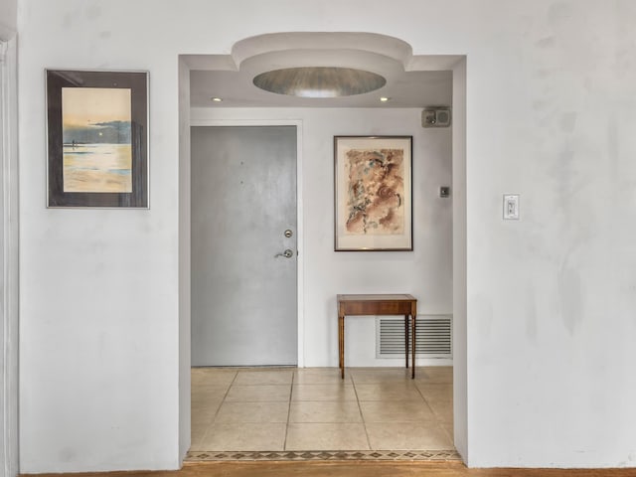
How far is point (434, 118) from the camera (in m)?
4.33
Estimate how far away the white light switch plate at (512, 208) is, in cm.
252.0
